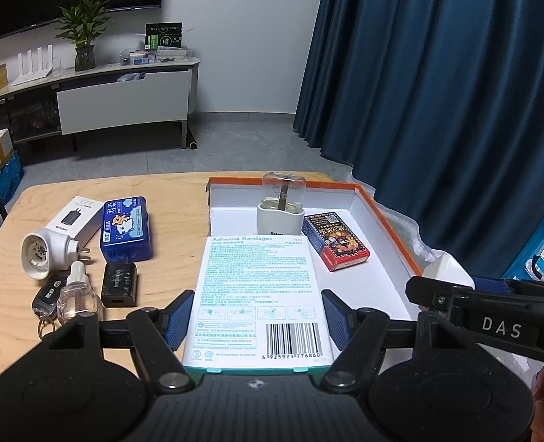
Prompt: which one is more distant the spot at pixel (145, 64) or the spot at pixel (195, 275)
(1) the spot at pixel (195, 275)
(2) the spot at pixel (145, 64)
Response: (2)

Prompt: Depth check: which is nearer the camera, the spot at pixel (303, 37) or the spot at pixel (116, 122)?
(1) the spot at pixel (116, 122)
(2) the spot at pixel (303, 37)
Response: (1)

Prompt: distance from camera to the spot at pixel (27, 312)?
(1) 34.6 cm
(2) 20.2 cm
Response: (2)

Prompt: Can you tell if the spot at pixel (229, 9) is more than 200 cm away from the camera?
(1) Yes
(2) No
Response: (2)

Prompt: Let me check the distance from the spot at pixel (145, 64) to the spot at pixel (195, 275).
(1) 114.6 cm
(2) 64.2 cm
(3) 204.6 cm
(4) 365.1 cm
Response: (1)

